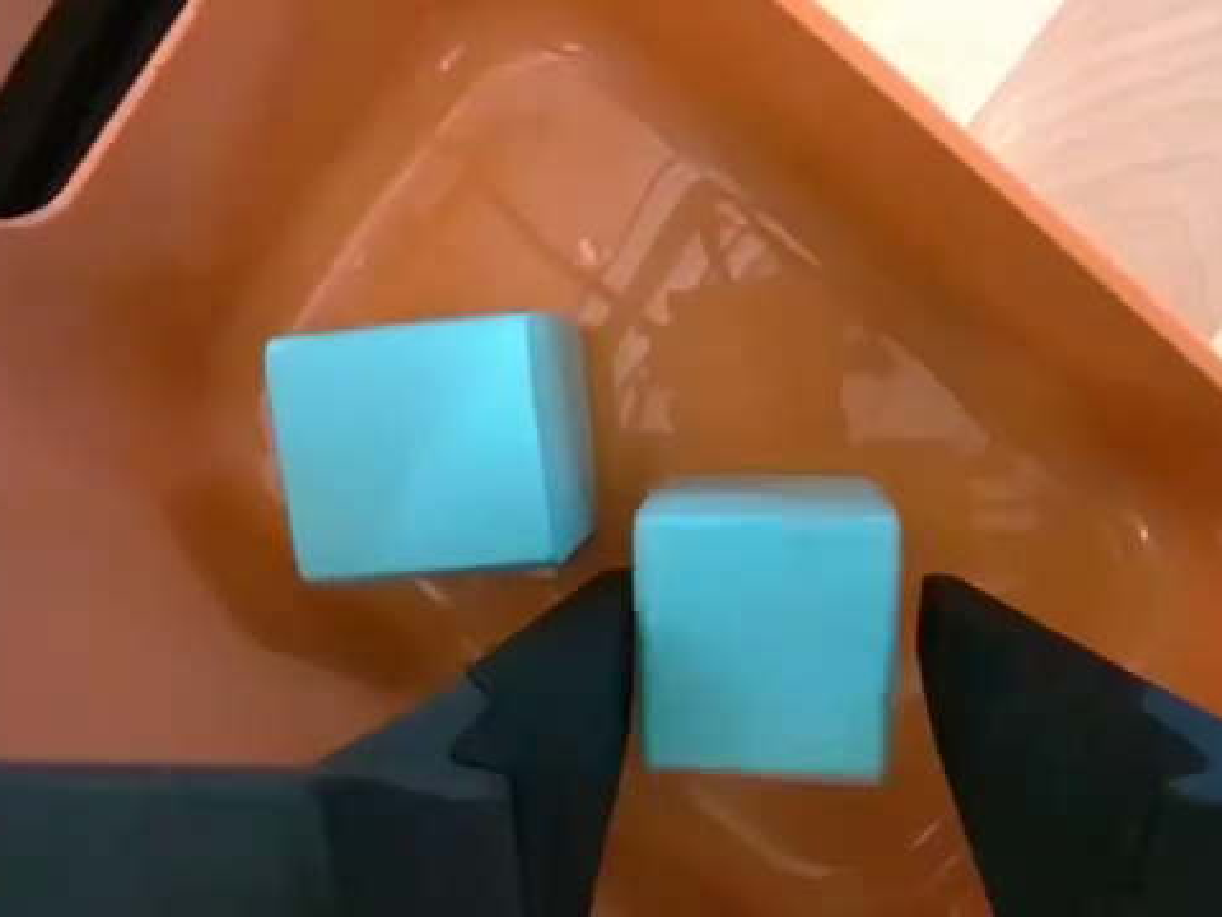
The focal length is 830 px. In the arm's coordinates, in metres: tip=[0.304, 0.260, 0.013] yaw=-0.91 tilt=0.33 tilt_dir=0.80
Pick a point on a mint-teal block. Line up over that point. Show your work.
Mint-teal block: pixel (765, 625)
Where the gripper would land: (783, 609)
Error right in the picture ≈ -0.002 m
Error up in the picture ≈ 0.000 m
Picture right, in the arm's axes = (cos(yaw), sin(yaw)) = (cos(-0.91), sin(-0.91)) = (0.614, -0.790)
Picture up, in the arm's axes = (-sin(yaw), cos(yaw)) = (0.790, 0.614)
Move = error right × picture right + error up × picture up = -0.002 × (0.614, -0.790) + 0.000 × (0.790, 0.614) = (-0.001, 0.002) m
Goal = tip + move = (0.304, 0.260) + (-0.001, 0.002) = (0.303, 0.262) m
Length of the move = √((-0.001)² + 0.002²) = 0.002 m
Lined up before the move (within 0.02 m)? 0.002 < 0.02, so yes
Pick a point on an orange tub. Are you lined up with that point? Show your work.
Orange tub: pixel (192, 230)
Where the gripper would land: (783, 609)
Error right in the picture ≈ -0.079 m
Error up in the picture ≈ 0.051 m
Picture right, in the arm's axes = (cos(yaw), sin(yaw)) = (cos(-0.91), sin(-0.91)) = (0.614, -0.790)
Picture up, in the arm's axes = (-sin(yaw), cos(yaw)) = (0.790, 0.614)
Move = error right × picture right + error up × picture up = -0.079 × (0.614, -0.790) + 0.051 × (0.790, 0.614) = (-0.008, 0.094) m
Goal = tip + move = (0.304, 0.260) + (-0.008, 0.094) = (0.296, 0.354) m
Length of the move = √((-0.008)² + 0.094²) = 0.094 m
Lined up (within 0.02 m)? 0.094 ≥ 0.02, so no
